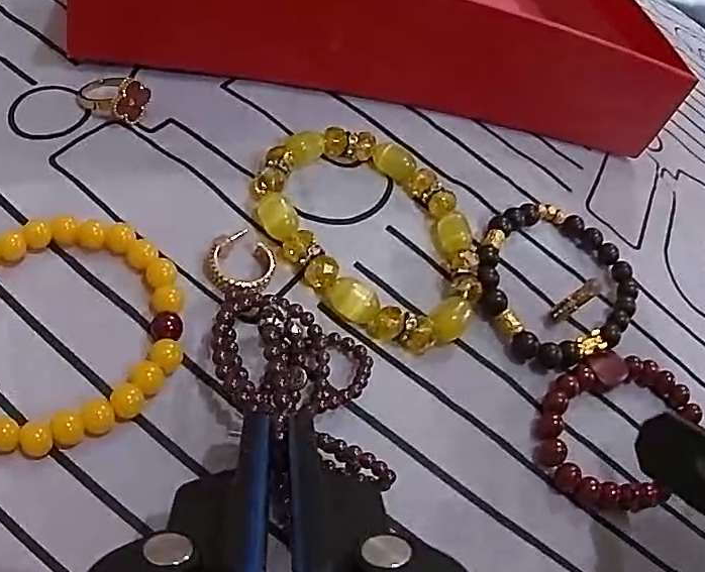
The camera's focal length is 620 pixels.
Estimate, in the real 3D scene, the distance from the spot at (555, 244) to the spot at (536, 316). Give it in centimeters. About 3.4 cm
please estimate depth for the red tray @ (348, 34)
Give it in centimeters. About 18.8 cm
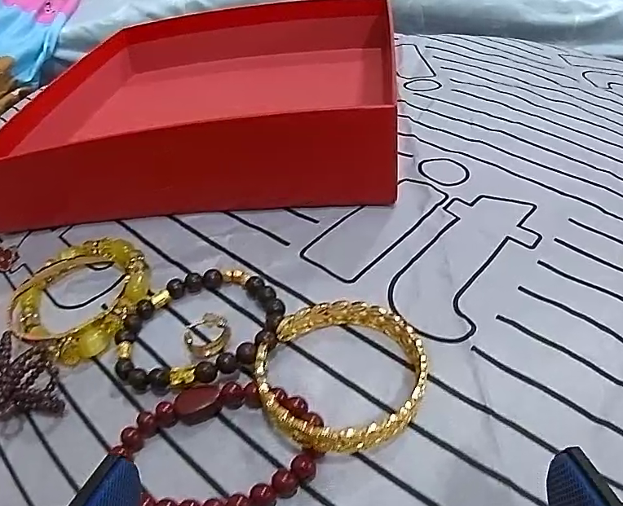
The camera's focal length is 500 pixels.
Estimate, in the real 3D scene, the distance from the spot at (514, 246) to the empty red box @ (210, 154). Give it in centimeters. About 13.9 cm
please estimate depth for the empty red box @ (210, 154)
Give it in centimeters. About 22.1 cm
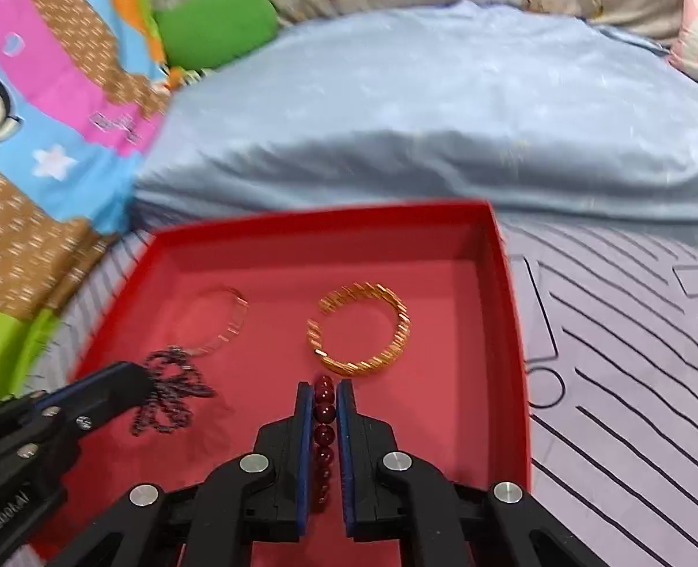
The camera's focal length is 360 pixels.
Estimate, in the real 3D scene, the distance from the red tray @ (511, 334) to the spot at (596, 224). Give it in centimeters. About 24.6 cm
please estimate depth for the red tray @ (511, 334)
Give it in centimeters. About 13.8 cm
